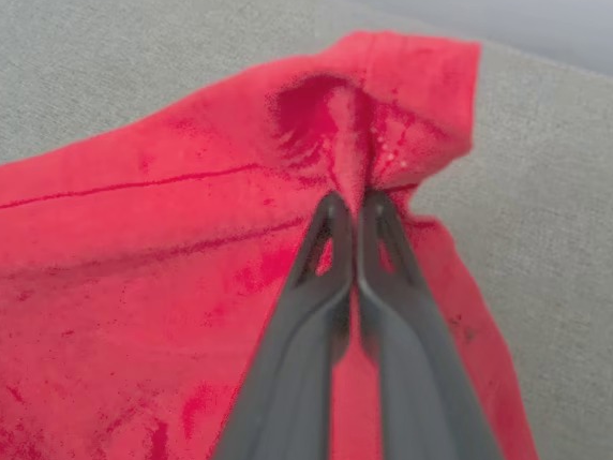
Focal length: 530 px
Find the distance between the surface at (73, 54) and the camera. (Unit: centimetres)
41.0 cm
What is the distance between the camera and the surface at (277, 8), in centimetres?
40.1 cm
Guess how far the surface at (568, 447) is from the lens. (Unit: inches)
10.0 in
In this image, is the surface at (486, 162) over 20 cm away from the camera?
Yes
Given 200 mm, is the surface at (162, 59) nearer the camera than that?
No
